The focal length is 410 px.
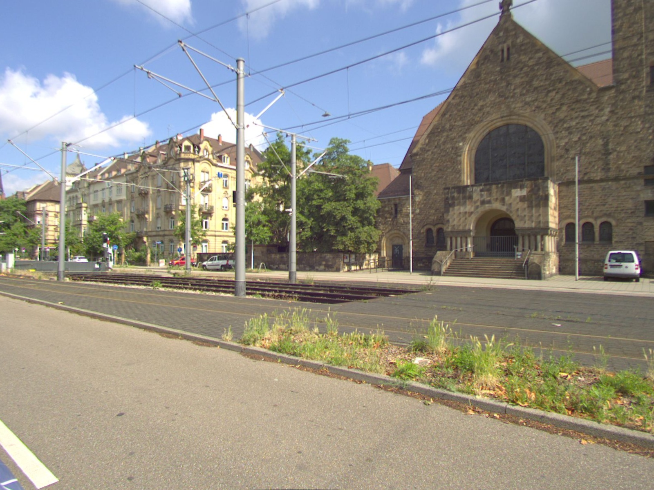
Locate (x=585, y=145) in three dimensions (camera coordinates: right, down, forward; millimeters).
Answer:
(18737, -7024, 30986)

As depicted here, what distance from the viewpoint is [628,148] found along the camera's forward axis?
29.6m

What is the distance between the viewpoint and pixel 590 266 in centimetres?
3063

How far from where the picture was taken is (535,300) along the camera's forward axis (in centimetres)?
1227

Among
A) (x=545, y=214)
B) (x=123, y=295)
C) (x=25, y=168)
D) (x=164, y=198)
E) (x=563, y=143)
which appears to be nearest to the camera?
(x=123, y=295)

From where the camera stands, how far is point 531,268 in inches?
1074

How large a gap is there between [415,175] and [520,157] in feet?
28.8

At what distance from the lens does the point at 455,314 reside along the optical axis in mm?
8998

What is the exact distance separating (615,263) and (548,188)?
20.7 ft

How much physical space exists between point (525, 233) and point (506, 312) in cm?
2286

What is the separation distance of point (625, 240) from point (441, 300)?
2464 cm

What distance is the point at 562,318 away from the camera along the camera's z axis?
28.4 feet

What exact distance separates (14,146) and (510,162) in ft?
113

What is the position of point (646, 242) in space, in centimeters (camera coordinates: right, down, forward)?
(2140, -18, 2896)

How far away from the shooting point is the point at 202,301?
11201 millimetres

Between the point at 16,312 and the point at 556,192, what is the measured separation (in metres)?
33.4

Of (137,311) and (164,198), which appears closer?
(137,311)

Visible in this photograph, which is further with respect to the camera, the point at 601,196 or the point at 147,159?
the point at 147,159

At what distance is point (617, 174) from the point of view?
29914mm

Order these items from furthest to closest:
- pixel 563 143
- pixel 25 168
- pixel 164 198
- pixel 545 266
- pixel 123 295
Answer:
pixel 164 198, pixel 563 143, pixel 545 266, pixel 25 168, pixel 123 295

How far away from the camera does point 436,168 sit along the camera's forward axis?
124 feet

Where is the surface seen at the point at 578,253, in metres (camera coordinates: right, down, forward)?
(18.34, 0.60, 31.22)
